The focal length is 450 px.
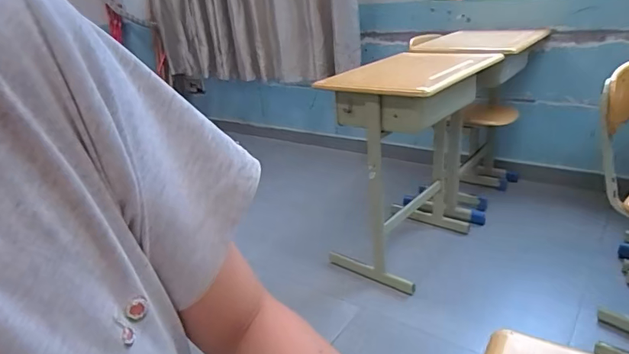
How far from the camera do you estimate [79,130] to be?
0.663 feet

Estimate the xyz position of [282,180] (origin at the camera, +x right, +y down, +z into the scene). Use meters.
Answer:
(-0.176, 0.019, 2.479)

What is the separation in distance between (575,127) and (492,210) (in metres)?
0.545

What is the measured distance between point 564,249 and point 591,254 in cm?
9.2

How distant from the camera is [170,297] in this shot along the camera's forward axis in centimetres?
27.3

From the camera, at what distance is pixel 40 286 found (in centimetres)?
18.7

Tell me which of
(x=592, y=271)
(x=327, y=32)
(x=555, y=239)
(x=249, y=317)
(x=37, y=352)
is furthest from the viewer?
(x=327, y=32)

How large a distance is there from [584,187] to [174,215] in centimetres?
223.2

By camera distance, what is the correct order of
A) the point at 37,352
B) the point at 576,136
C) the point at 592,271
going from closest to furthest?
the point at 37,352 < the point at 592,271 < the point at 576,136

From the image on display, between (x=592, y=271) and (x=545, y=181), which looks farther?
(x=545, y=181)

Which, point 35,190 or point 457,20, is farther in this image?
point 457,20

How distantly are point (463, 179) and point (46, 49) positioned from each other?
2356 millimetres

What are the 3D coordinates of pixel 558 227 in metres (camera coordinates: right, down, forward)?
(1.012, 0.211, 1.849)

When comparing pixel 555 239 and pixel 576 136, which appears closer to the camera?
pixel 555 239

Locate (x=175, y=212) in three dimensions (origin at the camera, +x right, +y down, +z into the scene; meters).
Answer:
(-0.079, 0.020, 0.253)

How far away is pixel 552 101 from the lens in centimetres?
205.1

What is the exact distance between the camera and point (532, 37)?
182.1cm

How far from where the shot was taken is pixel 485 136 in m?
2.233

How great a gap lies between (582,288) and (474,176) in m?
0.886

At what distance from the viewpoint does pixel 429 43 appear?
5.983 feet

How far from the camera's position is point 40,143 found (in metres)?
0.188

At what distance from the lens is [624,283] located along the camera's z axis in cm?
151.9

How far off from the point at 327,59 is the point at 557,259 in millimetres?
1504
